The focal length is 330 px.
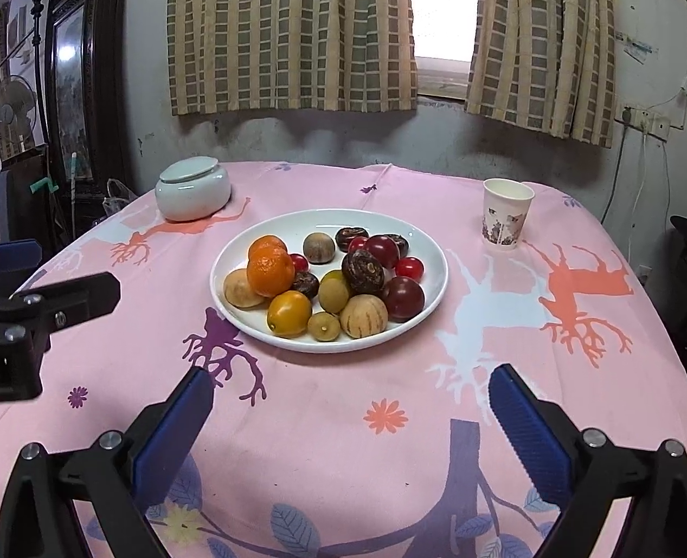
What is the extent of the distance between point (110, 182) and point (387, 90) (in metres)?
1.144

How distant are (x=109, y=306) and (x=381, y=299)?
22.9cm

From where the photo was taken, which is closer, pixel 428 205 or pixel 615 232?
pixel 428 205

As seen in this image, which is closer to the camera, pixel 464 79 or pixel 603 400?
pixel 603 400

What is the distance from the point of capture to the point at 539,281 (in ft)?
1.156

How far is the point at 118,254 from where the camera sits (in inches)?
17.01

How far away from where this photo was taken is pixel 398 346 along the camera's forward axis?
300 mm

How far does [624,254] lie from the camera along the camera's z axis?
37.59 inches

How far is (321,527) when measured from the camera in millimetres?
170

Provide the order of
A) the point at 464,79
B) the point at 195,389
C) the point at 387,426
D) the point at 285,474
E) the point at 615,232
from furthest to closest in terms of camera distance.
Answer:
1. the point at 615,232
2. the point at 464,79
3. the point at 387,426
4. the point at 285,474
5. the point at 195,389

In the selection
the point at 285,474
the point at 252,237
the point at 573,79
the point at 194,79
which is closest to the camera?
the point at 285,474

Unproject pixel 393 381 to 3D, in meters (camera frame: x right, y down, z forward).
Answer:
(0.041, 0.085, 0.268)

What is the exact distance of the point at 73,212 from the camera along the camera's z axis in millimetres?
1223

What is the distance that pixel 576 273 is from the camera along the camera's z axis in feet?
1.165

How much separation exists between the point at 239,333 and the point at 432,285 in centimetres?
20.1

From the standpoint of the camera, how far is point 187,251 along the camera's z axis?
0.430m

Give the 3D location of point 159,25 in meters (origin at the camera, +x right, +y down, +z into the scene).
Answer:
(-0.782, -1.051, 0.928)

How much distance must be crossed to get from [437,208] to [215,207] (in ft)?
1.208

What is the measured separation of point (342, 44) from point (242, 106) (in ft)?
1.481

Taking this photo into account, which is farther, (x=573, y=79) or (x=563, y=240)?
(x=573, y=79)

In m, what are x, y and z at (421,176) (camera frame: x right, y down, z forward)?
(0.151, -0.199, 0.616)

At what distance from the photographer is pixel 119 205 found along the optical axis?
1.045m

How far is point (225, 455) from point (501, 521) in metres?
0.200
